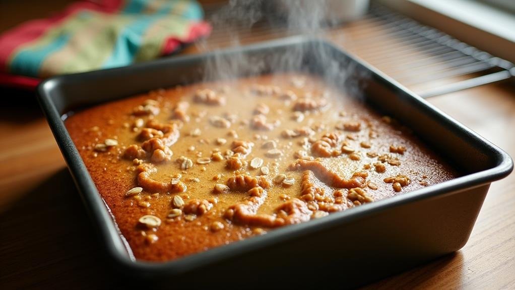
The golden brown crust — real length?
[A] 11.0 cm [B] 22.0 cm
[B]
